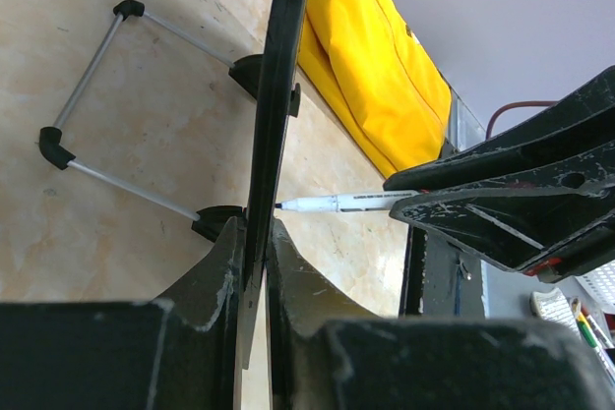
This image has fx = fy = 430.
Aligning the TCP with the marker at column 374, row 201 requires a shift to the right.
Measured along the approach axis, the fingertips are short of the marker at column 374, row 201 by 0.051 metres.
